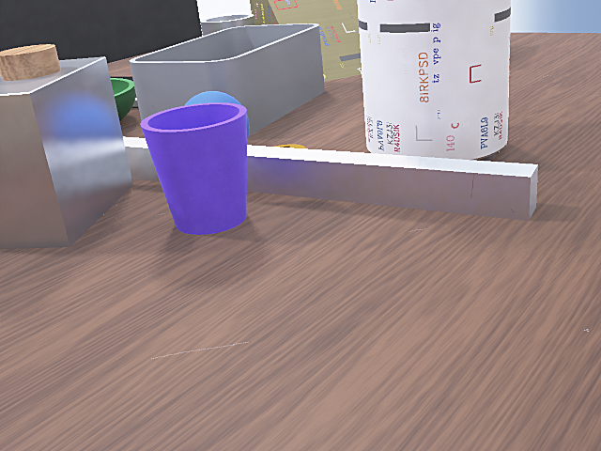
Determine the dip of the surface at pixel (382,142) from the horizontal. 90°
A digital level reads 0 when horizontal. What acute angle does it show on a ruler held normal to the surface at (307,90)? 0°
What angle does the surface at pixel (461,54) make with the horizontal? 90°
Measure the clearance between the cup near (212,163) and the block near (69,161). 3.5 cm
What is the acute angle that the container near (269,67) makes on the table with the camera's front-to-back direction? 29°
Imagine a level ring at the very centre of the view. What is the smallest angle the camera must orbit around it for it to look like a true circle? 66°
